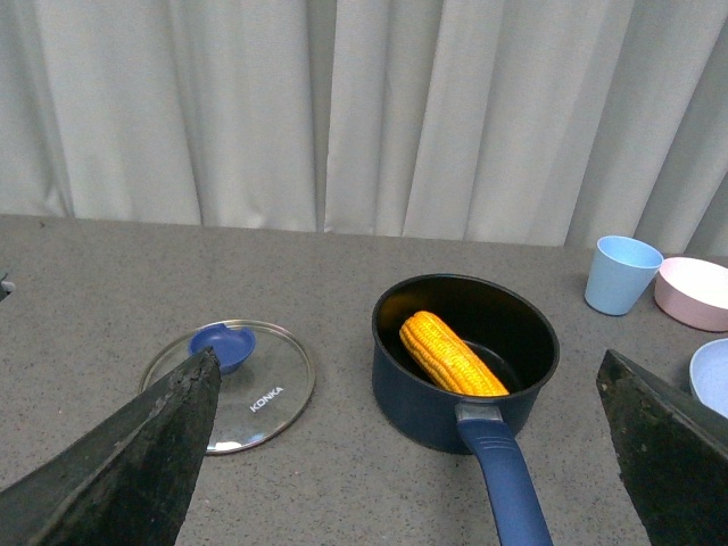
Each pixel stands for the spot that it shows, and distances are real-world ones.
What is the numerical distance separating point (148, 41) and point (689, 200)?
2.668 ft

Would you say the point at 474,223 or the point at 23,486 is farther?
the point at 474,223

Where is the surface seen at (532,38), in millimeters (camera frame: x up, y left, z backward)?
(308, -215, -572)

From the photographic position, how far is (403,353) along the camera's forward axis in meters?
0.49

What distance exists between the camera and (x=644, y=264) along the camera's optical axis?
58.5 centimetres

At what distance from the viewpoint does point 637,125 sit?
64.2 centimetres

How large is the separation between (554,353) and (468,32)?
40.0 cm

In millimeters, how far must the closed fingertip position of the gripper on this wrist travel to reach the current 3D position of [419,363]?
354

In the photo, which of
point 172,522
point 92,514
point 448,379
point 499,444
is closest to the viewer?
point 92,514

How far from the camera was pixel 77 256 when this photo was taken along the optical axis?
0.63 metres

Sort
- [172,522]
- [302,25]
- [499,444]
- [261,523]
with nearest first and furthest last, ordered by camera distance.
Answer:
[172,522]
[499,444]
[261,523]
[302,25]

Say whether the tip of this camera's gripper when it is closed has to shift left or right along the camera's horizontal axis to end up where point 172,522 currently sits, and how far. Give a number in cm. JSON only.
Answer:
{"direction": "left", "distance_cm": 4.5}

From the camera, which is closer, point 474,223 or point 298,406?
point 298,406

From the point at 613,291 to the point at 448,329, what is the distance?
0.26 meters

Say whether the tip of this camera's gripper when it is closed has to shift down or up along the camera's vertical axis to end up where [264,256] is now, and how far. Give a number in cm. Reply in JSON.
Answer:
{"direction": "up", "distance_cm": 5.3}

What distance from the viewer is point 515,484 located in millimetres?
279

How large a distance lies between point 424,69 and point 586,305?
0.38m

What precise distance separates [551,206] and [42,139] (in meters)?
0.78

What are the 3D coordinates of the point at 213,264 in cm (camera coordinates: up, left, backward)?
(2.2, 21.1, -63.6)

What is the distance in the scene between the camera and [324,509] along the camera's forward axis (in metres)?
0.35

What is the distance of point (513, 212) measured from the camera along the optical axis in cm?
70.7

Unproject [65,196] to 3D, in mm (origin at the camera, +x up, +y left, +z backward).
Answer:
(135, 479, -722)

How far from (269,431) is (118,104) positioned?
50.4 centimetres

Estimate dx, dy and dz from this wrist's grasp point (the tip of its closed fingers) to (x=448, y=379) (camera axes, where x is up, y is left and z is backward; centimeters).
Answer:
(-7.0, -6.6, -30.5)

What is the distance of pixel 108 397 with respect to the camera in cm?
43.3

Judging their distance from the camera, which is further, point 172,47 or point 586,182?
point 586,182

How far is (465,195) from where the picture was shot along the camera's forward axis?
2.252 feet
